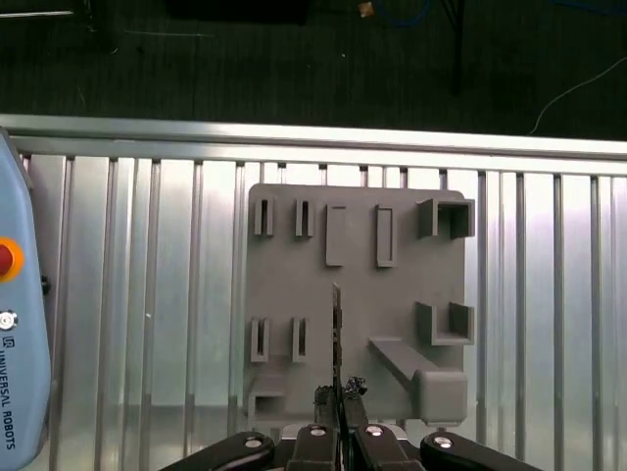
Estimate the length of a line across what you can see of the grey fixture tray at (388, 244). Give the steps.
True size: about 19.7 cm
Opposite edges: (246, 305), (463, 305)
Size in the image = 463 - 246 = 217 px
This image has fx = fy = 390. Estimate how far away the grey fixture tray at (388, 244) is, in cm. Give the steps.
Distance = focal length * true size / size in the image = 390 * 19.7 / 217 = 35.4 cm
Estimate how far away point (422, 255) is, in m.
0.369
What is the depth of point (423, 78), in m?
1.220
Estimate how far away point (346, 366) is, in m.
0.359
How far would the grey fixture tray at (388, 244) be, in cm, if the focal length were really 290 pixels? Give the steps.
Distance = focal length * true size / size in the image = 290 * 19.7 / 217 = 26.3 cm
